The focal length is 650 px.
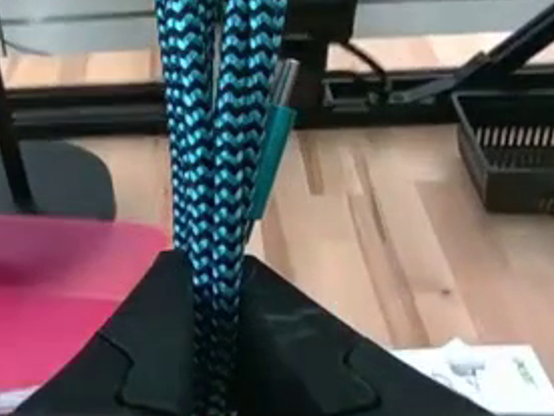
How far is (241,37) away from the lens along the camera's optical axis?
8.7cm

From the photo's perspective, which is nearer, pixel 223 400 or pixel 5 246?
pixel 223 400

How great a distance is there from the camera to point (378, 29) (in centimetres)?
264.9

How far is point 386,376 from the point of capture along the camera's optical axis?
0.07 meters

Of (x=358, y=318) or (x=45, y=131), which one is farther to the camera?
(x=45, y=131)

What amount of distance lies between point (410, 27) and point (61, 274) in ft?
7.90

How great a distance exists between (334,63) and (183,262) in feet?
2.07

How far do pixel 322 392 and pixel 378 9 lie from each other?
287.9 centimetres

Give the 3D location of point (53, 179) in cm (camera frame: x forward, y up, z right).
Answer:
(52.9, 2.3, -19.0)

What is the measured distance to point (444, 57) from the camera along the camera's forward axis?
73.8 cm

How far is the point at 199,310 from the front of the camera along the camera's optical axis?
9.3 cm

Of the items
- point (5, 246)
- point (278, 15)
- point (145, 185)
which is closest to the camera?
point (278, 15)

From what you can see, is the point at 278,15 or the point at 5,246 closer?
the point at 278,15

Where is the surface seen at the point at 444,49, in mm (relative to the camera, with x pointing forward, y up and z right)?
(750, 175, 179)

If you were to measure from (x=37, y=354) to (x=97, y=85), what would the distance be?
0.32m

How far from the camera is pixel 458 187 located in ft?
1.89

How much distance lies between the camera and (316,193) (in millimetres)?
564

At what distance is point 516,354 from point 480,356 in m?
0.02

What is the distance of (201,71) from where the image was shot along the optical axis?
0.09 metres

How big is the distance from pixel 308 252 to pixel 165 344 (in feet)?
1.45

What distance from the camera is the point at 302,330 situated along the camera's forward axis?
7.8cm

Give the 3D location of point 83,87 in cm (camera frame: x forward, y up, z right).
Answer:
(64.9, 12.5, -20.2)

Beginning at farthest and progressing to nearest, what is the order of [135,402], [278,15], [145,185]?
1. [145,185]
2. [278,15]
3. [135,402]
